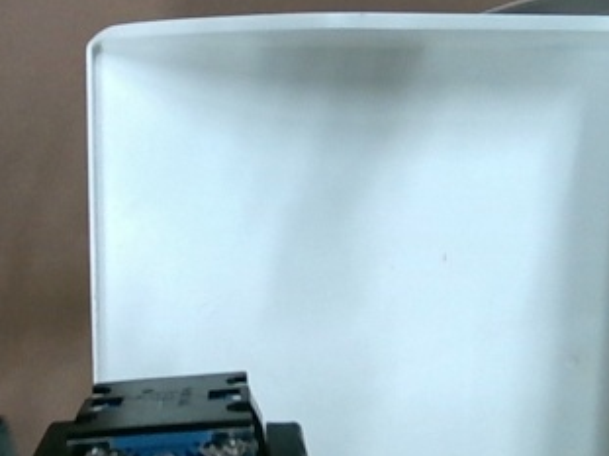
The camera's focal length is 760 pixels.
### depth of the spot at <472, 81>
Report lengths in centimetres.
About 28.7 centimetres.

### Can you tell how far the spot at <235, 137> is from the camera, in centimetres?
Depth: 28.3 centimetres.

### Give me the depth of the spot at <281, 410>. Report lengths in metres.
It's roughly 0.310 metres from the lens.

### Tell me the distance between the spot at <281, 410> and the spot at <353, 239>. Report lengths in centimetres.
roughly 7.5 centimetres

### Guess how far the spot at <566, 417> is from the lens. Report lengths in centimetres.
That's 32.1 centimetres.

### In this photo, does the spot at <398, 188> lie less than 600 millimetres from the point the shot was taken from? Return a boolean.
true

